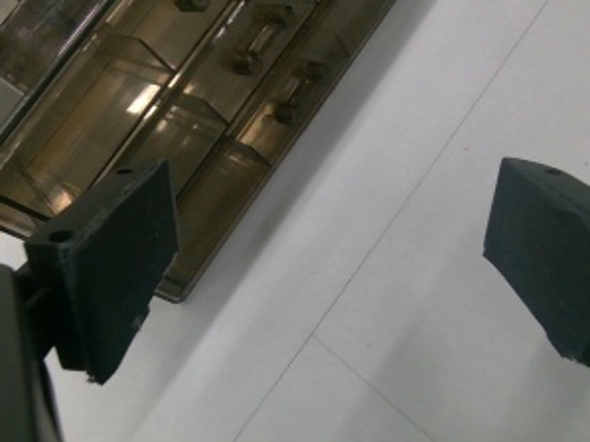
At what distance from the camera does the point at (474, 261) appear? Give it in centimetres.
14 centimeters

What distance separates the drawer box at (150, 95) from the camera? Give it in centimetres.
16 centimeters

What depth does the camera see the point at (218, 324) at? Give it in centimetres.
19 centimeters

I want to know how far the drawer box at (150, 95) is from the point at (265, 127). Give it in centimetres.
6 centimeters

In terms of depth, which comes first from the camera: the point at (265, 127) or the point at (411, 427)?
The point at (411, 427)

